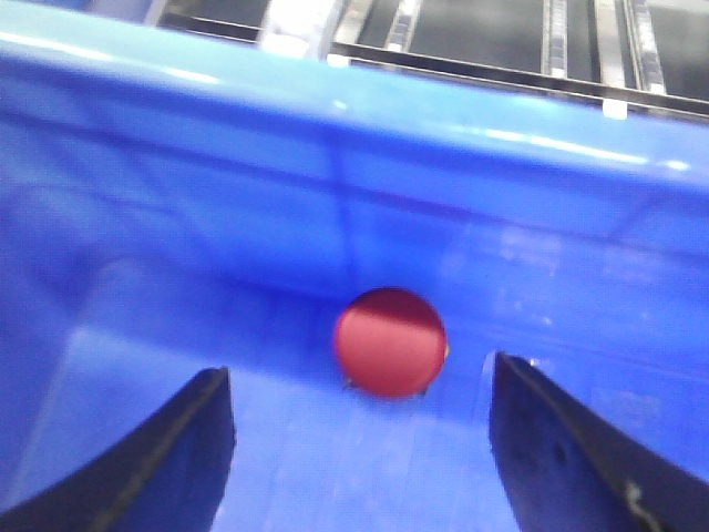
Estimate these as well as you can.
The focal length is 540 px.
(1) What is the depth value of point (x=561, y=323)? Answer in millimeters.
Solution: About 209 millimetres.
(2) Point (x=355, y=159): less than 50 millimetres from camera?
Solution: No.
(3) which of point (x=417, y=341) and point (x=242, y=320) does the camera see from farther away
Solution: Point (x=242, y=320).
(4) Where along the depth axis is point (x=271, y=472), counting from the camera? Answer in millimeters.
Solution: About 236 millimetres.
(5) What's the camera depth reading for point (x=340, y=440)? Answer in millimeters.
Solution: About 239 millimetres.
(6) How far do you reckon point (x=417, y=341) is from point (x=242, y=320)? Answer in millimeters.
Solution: About 108 millimetres.
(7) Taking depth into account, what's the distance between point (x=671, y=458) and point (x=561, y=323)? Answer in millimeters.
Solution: About 86 millimetres.
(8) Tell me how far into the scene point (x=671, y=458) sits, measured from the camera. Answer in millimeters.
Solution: About 234 millimetres.
